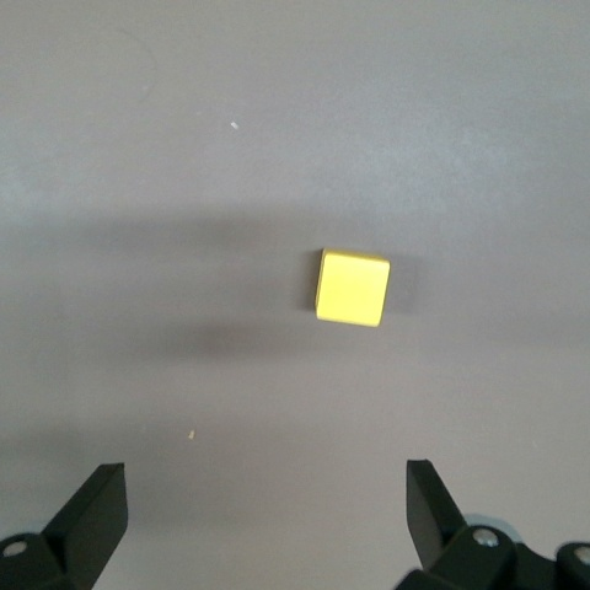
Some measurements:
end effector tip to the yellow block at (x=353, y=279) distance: 21.5 cm
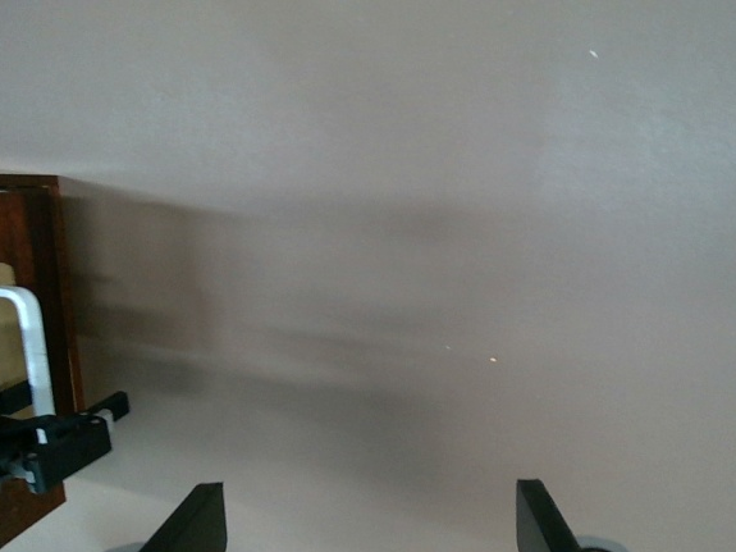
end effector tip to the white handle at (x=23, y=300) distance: 39.4 cm
